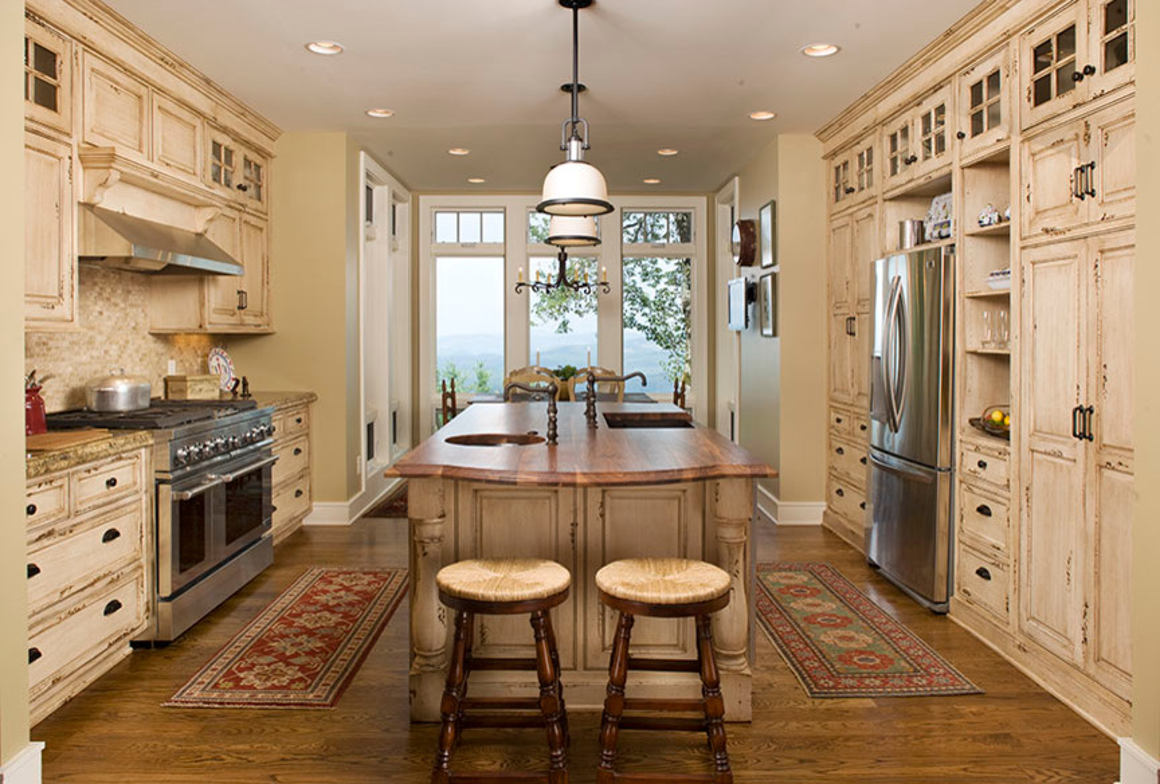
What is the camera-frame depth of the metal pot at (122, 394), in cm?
379.7
